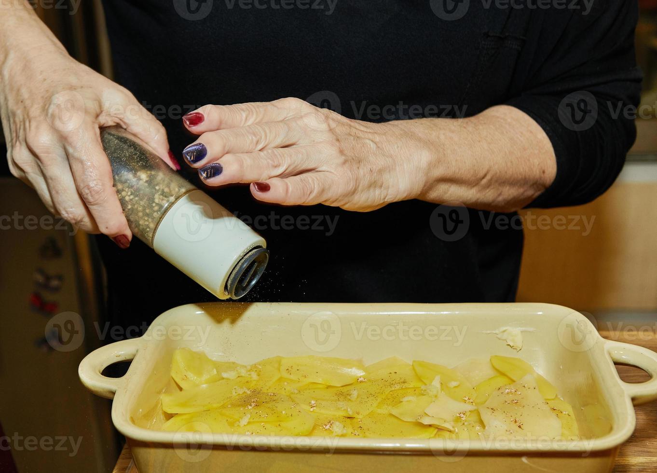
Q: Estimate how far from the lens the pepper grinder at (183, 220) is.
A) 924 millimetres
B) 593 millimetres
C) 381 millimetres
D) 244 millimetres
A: B
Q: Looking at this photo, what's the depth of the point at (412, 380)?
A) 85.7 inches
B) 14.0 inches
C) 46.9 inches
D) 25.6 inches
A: D
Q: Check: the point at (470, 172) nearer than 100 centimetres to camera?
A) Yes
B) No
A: A
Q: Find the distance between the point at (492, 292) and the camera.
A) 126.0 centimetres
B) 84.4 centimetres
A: B
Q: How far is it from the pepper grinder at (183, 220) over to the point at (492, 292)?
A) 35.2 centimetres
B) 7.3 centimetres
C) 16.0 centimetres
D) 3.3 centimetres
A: A
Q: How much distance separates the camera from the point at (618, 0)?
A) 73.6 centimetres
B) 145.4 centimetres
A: A
